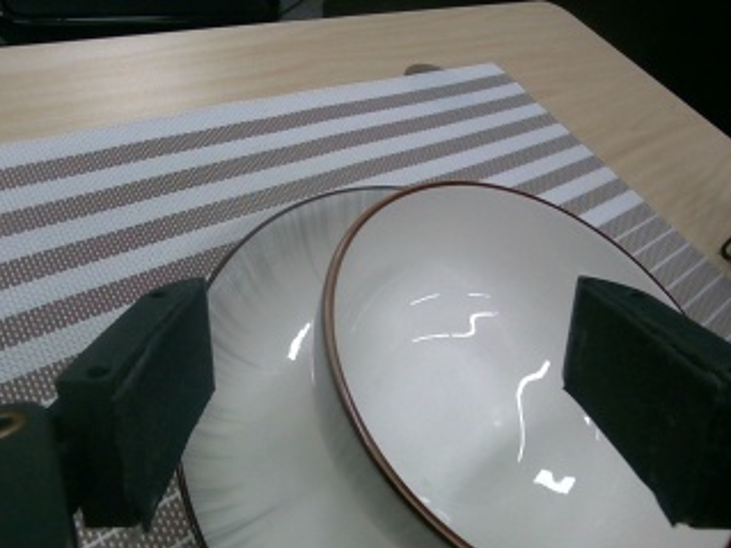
Prompt: How much more remote from the camera is pixel (x=475, y=33) than pixel (x=606, y=299)? Spell it out.
Response: Thirty-one centimetres.

Prompt: Could you estimate how far pixel (x=287, y=271) is from the camera? Spell it out.
Response: Nineteen centimetres.

Prompt: Estimate, in the real 3D scene, the distance from pixel (x=475, y=33) to the white plate at (x=253, y=436). Spell it out.
Response: Thirty-seven centimetres.

